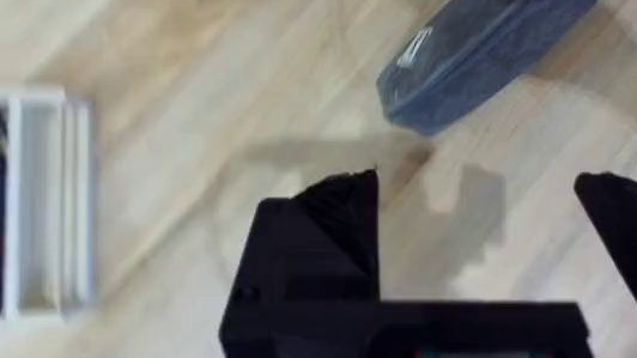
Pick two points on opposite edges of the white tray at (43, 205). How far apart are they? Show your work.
Physical span ≈ 18.2 cm
Opposite edges: (48, 86), (48, 310)
Span in pixels = 310 - 86 = 224 px
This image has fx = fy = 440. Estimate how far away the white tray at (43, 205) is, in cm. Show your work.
Distance = focal length × physical span / span in pixels = 440 × 18.2 / 224 = 35.8 cm
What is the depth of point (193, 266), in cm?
39.4
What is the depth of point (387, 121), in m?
0.41
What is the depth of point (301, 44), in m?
0.41
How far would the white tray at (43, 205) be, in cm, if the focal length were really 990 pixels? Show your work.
Distance = focal length × physical span / span in pixels = 990 × 18.2 / 224 = 80.4 cm
